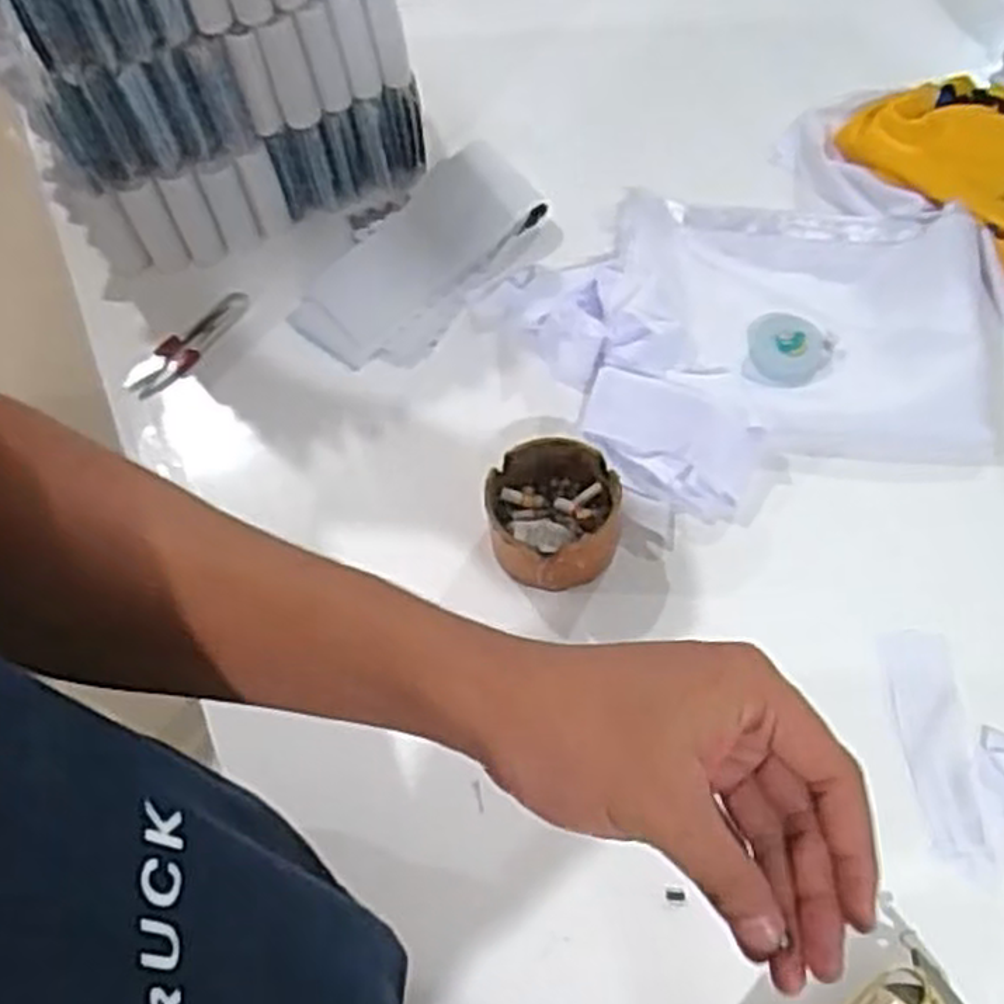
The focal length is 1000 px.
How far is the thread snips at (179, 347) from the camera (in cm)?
71.7
